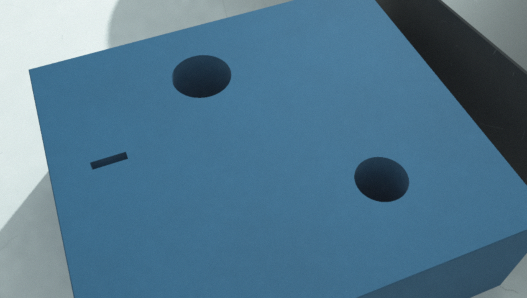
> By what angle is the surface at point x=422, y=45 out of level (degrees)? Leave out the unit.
90
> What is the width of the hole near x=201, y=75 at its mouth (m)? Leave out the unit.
0.03
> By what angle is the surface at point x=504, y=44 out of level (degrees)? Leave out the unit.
0
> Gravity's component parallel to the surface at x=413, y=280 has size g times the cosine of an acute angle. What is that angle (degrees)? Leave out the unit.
0
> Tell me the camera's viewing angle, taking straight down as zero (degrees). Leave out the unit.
37
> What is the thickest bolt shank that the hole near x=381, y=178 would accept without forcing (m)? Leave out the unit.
0.02
